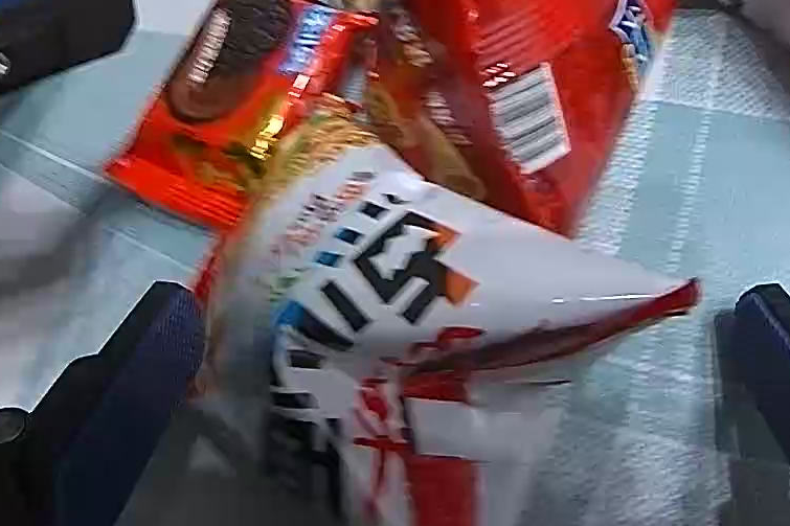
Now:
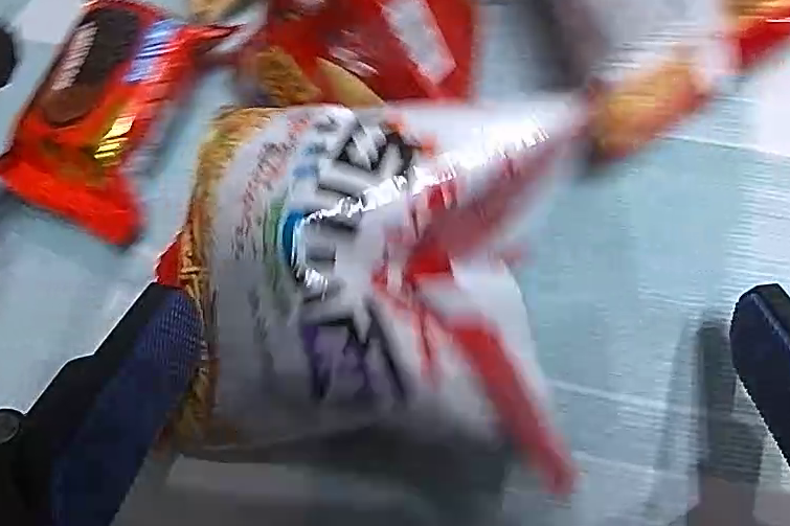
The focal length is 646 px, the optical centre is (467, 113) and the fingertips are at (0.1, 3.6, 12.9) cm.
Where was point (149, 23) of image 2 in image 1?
[300, 9]
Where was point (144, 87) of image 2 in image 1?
[301, 79]
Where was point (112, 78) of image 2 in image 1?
[261, 69]
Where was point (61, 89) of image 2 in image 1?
[194, 81]
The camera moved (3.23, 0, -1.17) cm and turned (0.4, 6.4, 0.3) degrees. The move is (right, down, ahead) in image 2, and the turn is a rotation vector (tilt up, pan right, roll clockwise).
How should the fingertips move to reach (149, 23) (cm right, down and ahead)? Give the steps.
Match in image 1: (300, 9)
Lens distortion: too large to triangulate
Estimated depth ≈ 18.4 cm
Right of the camera ≈ -10.0 cm
Down from the camera ≈ -2.8 cm
From the fingertips = (right, down, depth) - fingertips = (-10.0, -2.8, 18.4) - (0.1, 3.6, 12.9) = (-10.1, -6.4, 5.5) cm
Would the fingertips close on that exact spot? no
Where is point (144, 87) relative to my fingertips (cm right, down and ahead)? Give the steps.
Match in image 1: (301, 79)
Lens distortion: too large to triangulate
Estimated depth ≈ 17.1 cm
Right of the camera ≈ -9.4 cm
Down from the camera ≈ -0.8 cm
From the fingertips = (right, down, depth) - fingertips = (-9.4, -0.8, 17.1) - (0.1, 3.6, 12.9) = (-9.5, -4.4, 4.2) cm
Would the fingertips close on that exact spot? no
